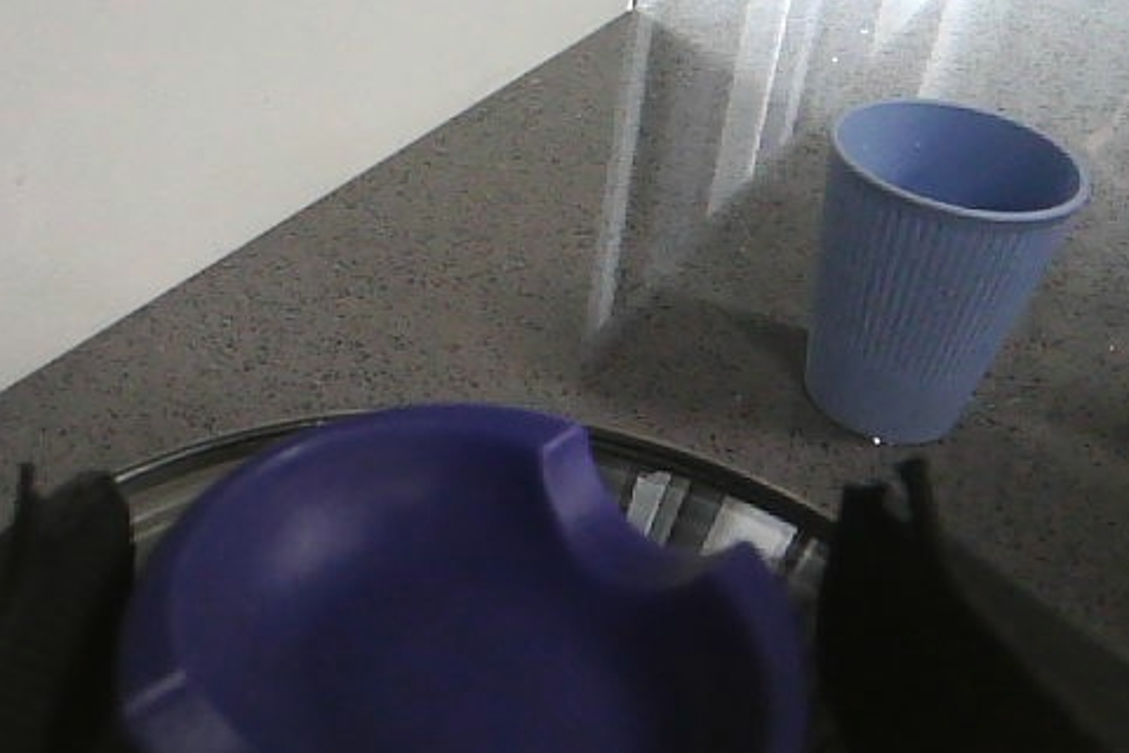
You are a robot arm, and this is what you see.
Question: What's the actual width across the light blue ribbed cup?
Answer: 71 mm

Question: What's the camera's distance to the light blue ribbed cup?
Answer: 417 mm

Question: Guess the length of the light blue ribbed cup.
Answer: 119 mm

